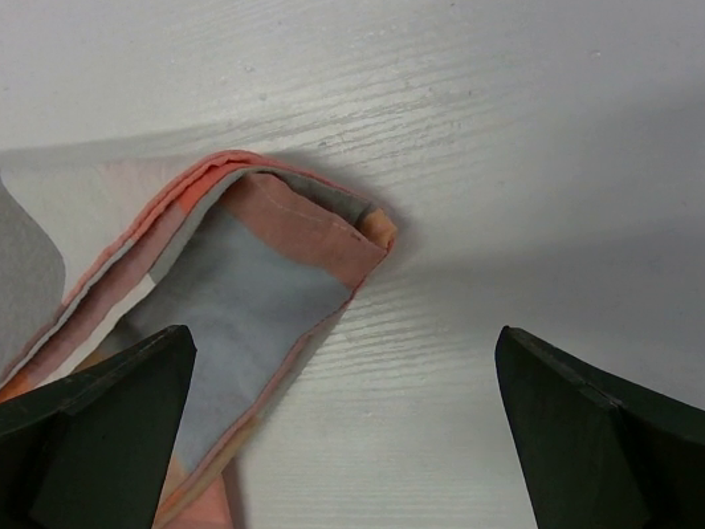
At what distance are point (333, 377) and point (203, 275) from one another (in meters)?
0.065

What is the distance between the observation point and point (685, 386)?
176 millimetres

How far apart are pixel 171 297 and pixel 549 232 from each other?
14.4 cm

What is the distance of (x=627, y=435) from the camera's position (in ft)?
0.262

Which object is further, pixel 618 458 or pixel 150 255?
pixel 150 255

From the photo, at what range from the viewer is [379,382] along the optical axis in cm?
20.5

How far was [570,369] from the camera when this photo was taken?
0.349 feet

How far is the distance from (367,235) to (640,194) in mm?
88

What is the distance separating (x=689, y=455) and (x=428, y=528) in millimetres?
171

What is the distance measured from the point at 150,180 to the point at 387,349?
0.111 meters

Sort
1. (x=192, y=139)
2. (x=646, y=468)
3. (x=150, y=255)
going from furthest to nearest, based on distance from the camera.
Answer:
1. (x=192, y=139)
2. (x=150, y=255)
3. (x=646, y=468)

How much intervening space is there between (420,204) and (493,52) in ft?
0.179

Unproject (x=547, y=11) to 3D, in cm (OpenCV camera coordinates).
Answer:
(6.1, -7.9, 16.2)

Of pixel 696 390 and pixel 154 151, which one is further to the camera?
pixel 154 151

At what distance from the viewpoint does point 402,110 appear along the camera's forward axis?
0.180m

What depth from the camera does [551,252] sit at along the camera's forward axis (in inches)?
6.98

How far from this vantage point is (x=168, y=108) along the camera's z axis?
0.663 feet

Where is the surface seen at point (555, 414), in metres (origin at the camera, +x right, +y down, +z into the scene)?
(0.041, 0.030, 0.106)

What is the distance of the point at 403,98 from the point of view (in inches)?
7.03

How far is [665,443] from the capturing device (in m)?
0.070

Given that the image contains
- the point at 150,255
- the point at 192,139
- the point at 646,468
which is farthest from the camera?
the point at 192,139

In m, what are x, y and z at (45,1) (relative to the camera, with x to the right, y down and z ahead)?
(-0.124, -0.106, 0.206)

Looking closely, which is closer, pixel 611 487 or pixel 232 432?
pixel 611 487
